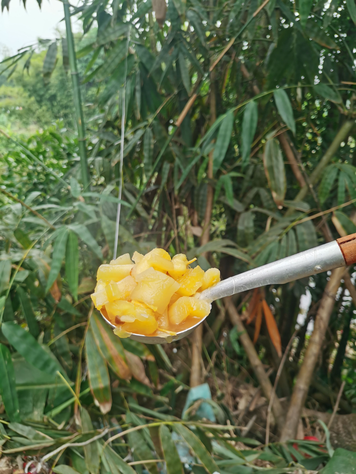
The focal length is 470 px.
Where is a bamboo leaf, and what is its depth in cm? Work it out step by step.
Position in the image: (98, 374)
Endpoints: (89, 327), (106, 412)
Span in the image = sqrt((106 - 89)**2 + (412 - 327)**2) = 87 px
Physical span ~ 16.0 cm
Distance = focal length * physical span / span in the image = 470 * 16.0 / 87 = 86.4 cm
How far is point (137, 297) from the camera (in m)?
0.641
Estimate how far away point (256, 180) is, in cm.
108.3
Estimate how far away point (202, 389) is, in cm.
107.0
